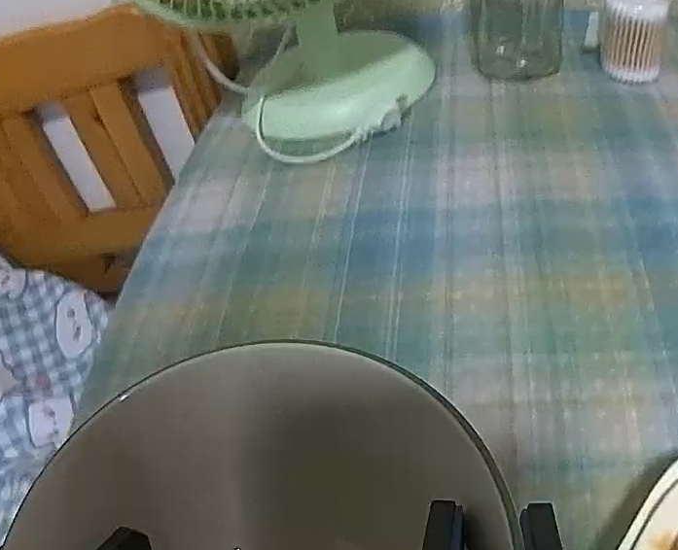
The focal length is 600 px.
Going straight from pixel (83, 67) to the desk at pixel (588, 249) covers 594 millimeters.
From the viewpoint of this photo, pixel (219, 461) is 151 millimeters away.
Measured point to point, pixel (177, 121) and pixel (219, 461) are 631 millimeters apart.
Along the camera's viewing axis, the desk at pixel (588, 249) is 330 millimeters out.
Checking pixel (215, 522) against pixel (177, 121), the one with less depth is pixel (215, 522).
The Euclidean distance from pixel (666, 439) to pixel (358, 432) measures 182 millimeters.
